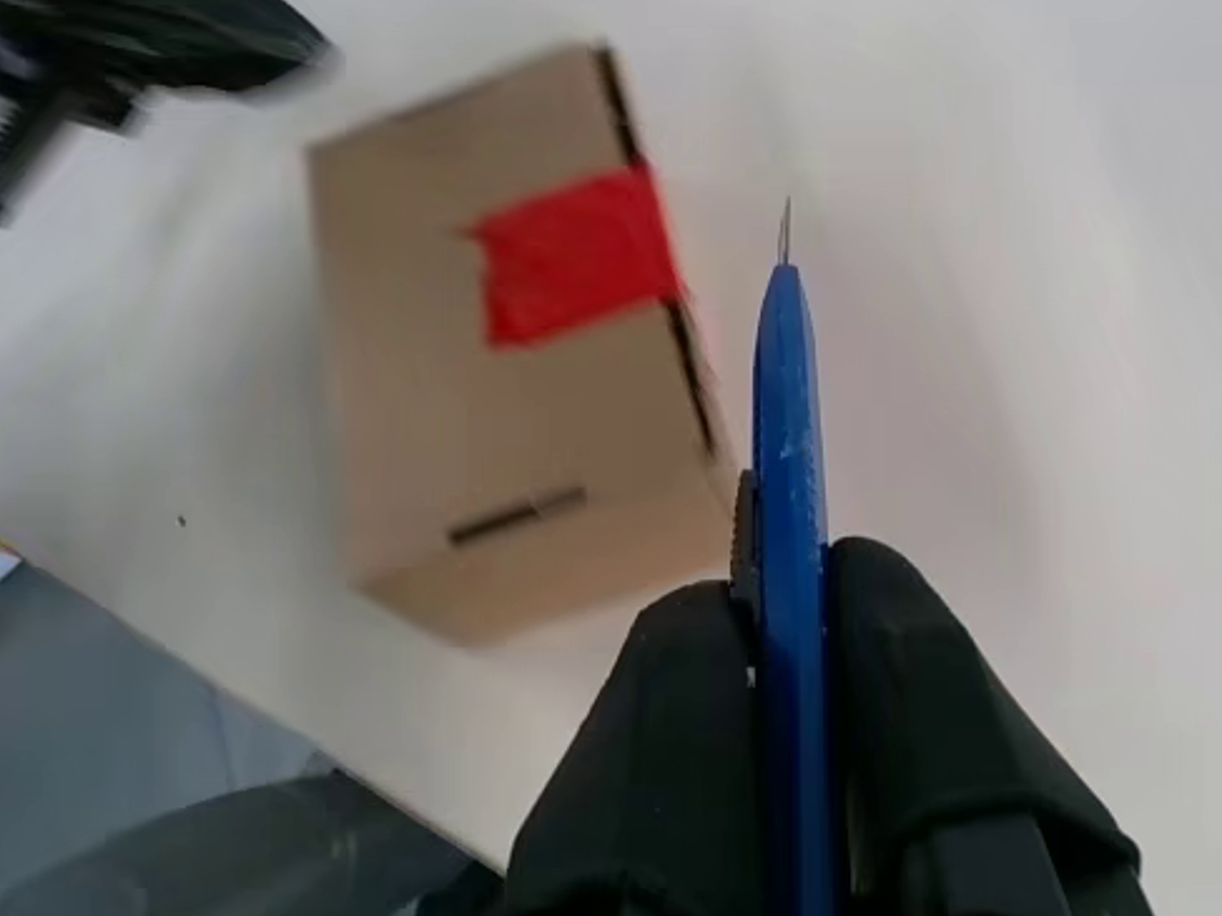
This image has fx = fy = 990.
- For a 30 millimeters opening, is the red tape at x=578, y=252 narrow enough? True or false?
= False.
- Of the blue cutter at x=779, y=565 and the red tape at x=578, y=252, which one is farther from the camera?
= red tape
